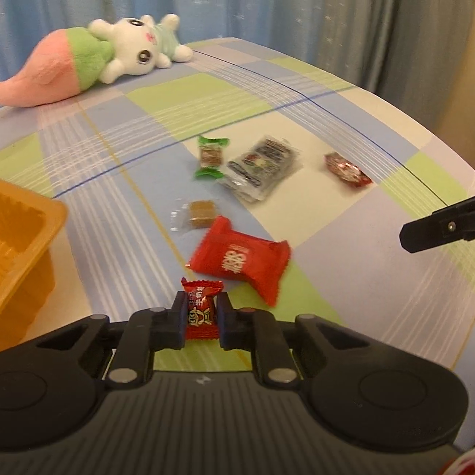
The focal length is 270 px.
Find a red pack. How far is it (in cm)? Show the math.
Position in the image: (227, 253)
Edge pixels: (203, 239), (281, 275)
Size in the image = √((281 − 203)² + (275 − 239)²) = 86 px
True size ≈ 6.2 cm
Depth = focal length × true size ÷ size in the image = 270 × 6.2 ÷ 86 = 19.5 cm
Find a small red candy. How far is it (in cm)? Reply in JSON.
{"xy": [337, 164], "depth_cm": 24.6}
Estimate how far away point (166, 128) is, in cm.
31.2
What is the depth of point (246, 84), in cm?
38.7
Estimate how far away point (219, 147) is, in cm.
25.2
